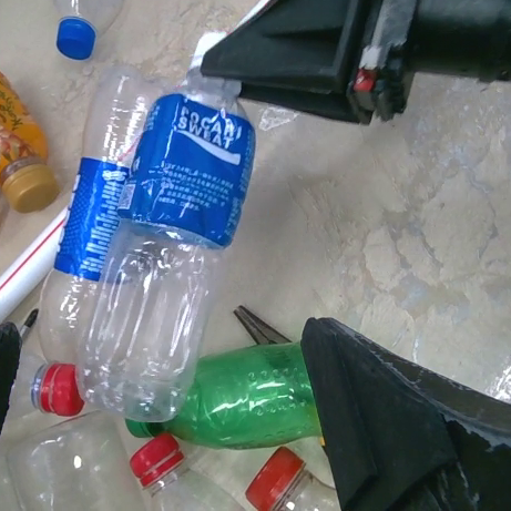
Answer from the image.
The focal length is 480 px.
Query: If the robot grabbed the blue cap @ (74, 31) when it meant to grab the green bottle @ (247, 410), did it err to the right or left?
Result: left
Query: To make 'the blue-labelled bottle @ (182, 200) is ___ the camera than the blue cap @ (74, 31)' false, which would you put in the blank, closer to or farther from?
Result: farther from
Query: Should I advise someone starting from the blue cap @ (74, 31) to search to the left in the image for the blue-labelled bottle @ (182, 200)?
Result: no
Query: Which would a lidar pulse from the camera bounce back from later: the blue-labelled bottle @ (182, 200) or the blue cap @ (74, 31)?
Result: the blue cap
